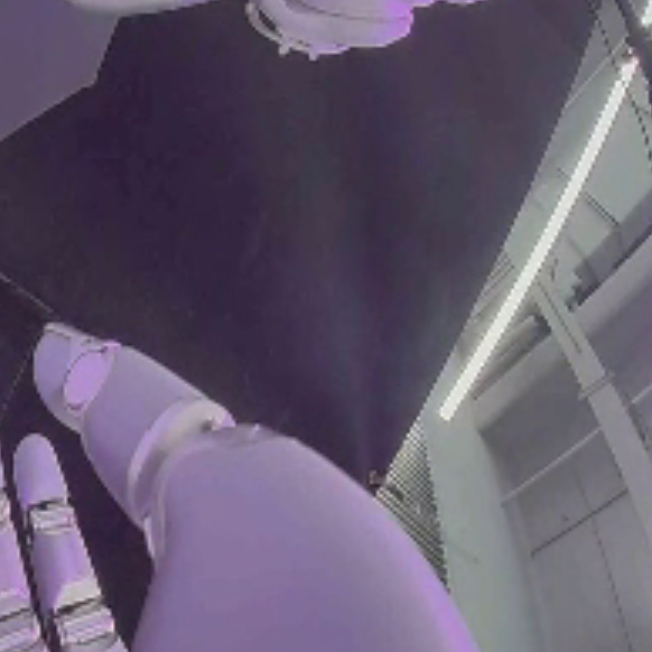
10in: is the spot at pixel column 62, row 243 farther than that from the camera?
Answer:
Yes.
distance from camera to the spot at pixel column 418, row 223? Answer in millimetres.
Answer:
1253mm.
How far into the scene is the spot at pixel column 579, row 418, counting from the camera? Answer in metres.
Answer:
2.599m.
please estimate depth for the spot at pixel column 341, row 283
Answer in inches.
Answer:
47.3in.
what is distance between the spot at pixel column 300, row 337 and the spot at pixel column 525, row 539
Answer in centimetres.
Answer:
209.2cm.
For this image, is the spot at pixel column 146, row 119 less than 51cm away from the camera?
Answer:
No.
